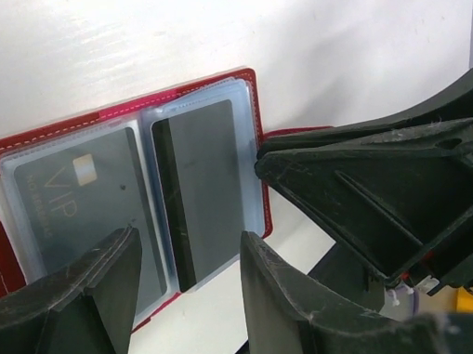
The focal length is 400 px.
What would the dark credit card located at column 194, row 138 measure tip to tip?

About 0.084 m.

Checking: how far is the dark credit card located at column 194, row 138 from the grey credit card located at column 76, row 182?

About 0.060 m.

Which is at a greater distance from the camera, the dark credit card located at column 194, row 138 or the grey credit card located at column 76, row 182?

The dark credit card.

